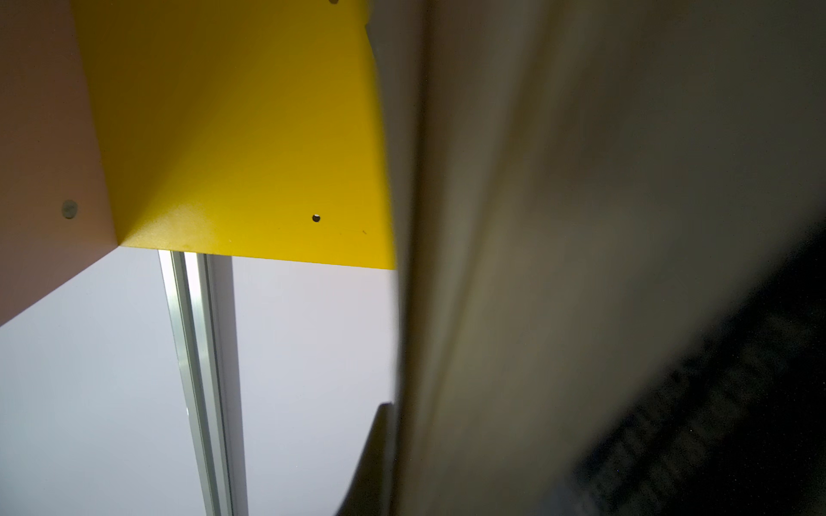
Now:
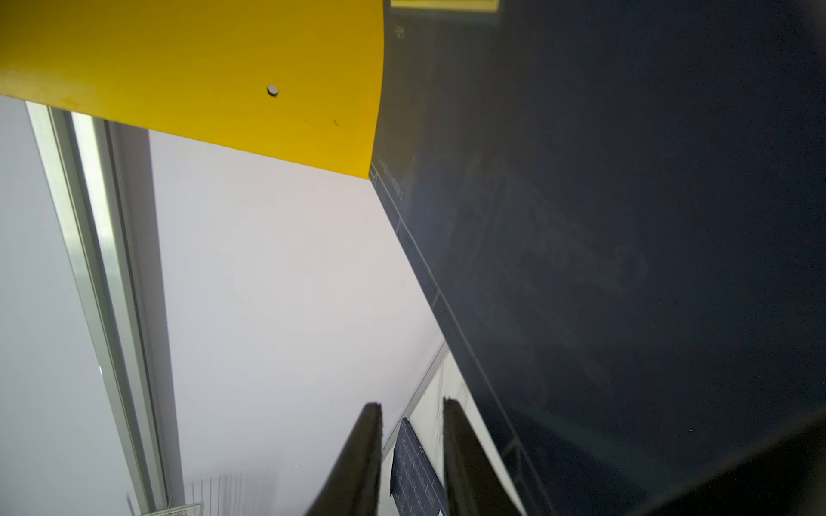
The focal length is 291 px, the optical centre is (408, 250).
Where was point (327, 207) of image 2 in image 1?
[365, 286]
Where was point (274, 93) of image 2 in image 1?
[317, 219]
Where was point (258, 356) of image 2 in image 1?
[312, 415]
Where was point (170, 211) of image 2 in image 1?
[244, 300]
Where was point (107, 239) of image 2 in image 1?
[201, 327]
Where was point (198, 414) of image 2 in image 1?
[263, 468]
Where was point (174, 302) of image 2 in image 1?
[246, 370]
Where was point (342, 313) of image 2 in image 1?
[384, 375]
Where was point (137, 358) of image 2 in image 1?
[217, 419]
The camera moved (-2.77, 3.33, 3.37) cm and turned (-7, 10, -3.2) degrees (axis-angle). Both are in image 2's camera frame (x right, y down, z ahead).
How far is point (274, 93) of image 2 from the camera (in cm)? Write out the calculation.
Same point in image 1: (317, 219)
Lens distortion: small, but non-square pixels can throw off triangulation
Depth by eye: about 16.8 cm
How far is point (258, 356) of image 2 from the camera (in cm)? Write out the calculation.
Same point in image 1: (312, 415)
Lens distortion: small, but non-square pixels can throw off triangulation
Depth by eye: about 37.7 cm
